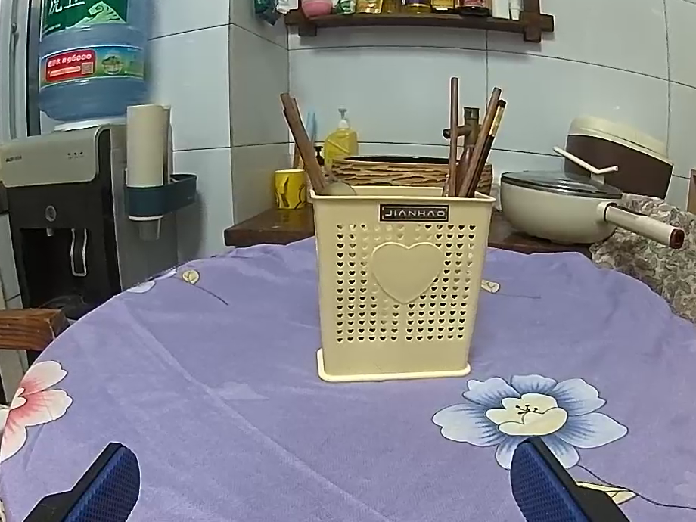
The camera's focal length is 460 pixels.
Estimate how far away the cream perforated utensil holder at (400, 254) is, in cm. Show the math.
Real size ≈ 13.1 cm
Opposite edges: (319, 284), (481, 279)
Size in pixels = √((481 - 319)² + (284 - 279)²) = 162 px
Depth = focal length · real size / size in pixels = 460 · 13.1 / 162 = 37.2 cm
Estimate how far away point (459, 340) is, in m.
0.38
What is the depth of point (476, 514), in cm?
23.9
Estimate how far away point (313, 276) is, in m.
0.64
